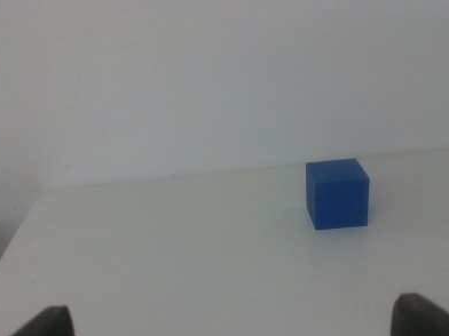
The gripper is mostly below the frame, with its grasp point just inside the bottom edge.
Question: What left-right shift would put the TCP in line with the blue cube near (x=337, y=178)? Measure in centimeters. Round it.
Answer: Right by 10 cm

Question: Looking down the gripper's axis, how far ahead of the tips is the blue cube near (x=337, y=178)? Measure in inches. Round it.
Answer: 14 in

